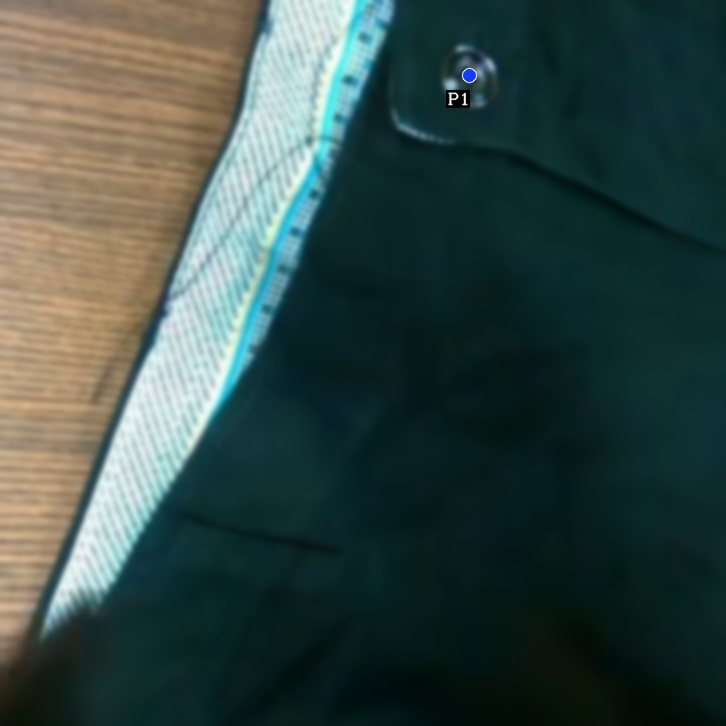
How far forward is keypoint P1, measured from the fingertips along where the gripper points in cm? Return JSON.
{"value_cm": 11.5}

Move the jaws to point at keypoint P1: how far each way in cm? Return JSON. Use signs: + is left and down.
{"left_cm": -3.7, "down_cm": -6.4}

